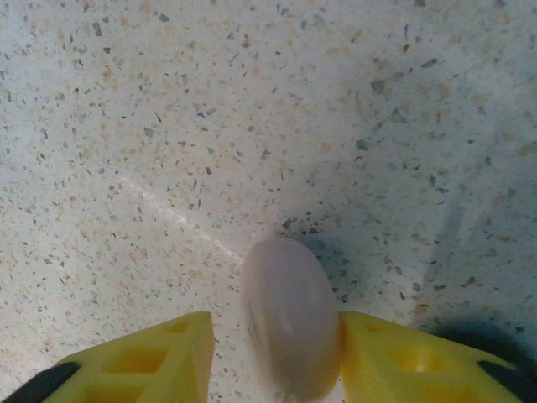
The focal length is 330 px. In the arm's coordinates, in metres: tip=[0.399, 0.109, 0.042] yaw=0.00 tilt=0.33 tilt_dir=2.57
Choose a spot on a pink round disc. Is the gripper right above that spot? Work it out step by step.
Pink round disc: at (289, 327)
Going straight down, the gripper lands at: (274, 327)
Gap right in the image ≈ 0.007 m
Gap up in the image ≈ 0.011 m
Image right, in the arm's axes = (cos(yaw), sin(yaw)) = (cos(0.00), sin(0.00)) = (1.000, 0.000)
Image up, in the arm's axes = (-sin(yaw), cos(yaw)) = (0.000, 1.000)
Move = gap right × image right + gap up × image up = 0.007 × (1.000, 0.000) + 0.011 × (0.000, 1.000) = (0.007, 0.011) m
Target = tip + move = (0.399, 0.109) + (0.007, 0.011) = (0.406, 0.120) m
Length of the move = √(0.007² + 0.011²) = 0.013 m
Lined up (within 0.02 m)? 0.013 < 0.02, so yes
